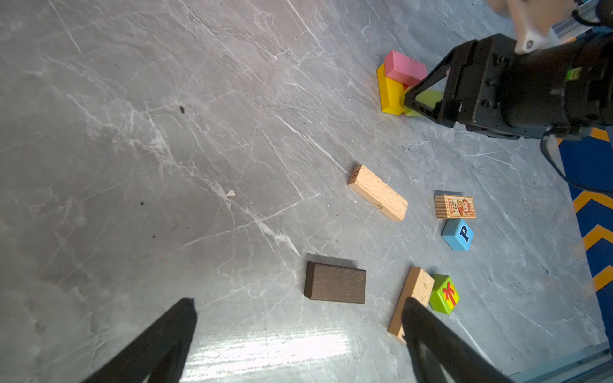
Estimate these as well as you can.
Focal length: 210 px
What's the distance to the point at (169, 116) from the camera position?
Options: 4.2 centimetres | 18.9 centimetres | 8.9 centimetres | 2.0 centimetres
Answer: 18.9 centimetres
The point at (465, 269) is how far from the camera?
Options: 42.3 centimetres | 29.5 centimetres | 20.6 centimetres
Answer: 29.5 centimetres
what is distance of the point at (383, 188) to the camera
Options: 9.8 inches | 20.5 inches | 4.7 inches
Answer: 9.8 inches
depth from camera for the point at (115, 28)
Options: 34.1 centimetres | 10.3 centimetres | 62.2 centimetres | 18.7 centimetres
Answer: 18.7 centimetres
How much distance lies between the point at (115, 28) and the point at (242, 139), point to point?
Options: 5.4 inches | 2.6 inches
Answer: 5.4 inches
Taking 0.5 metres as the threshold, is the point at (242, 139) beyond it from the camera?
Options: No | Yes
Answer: No
